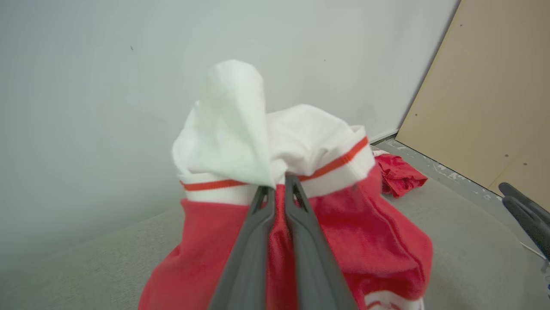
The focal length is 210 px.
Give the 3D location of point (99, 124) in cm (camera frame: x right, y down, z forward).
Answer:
(-37.1, -8.3, 42.9)

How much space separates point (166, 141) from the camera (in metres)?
0.530

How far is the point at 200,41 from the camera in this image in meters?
0.472

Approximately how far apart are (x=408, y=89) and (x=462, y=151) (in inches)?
18.15

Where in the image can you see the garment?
[365, 233]

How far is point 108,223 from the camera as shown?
547mm

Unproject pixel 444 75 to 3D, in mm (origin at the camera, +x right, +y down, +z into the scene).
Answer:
(878, -463, 1061)

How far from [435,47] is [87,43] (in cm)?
147.2

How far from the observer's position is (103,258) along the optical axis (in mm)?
323

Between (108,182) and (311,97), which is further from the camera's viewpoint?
(311,97)

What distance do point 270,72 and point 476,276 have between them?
2.155 ft

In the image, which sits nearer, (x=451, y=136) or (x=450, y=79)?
(x=450, y=79)

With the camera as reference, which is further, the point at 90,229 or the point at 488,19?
the point at 488,19

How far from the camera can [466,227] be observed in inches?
17.98

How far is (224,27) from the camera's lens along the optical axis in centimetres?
48.6

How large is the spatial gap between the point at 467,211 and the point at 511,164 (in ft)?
2.821

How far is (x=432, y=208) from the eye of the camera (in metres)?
0.497

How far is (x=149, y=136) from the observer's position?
1.643ft
